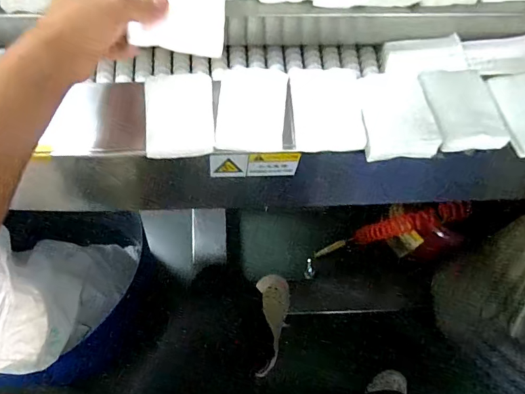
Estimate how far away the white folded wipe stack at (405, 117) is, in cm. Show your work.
Edge pixels: (401, 74), (401, 158)
True span: about 9.1 cm
Apparent span = 158 - 74 = 84 px
Focal length: about 390 px
Depth = focal length * true span / apparent span = 390 * 9.1 / 84 = 42.2 cm
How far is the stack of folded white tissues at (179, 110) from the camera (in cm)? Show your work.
Edge pixels: (179, 73), (179, 158)
True span: about 9.3 cm
Apparent span = 158 - 73 = 85 px
Depth = focal length * true span / apparent span = 390 * 9.3 / 85 = 42.7 cm
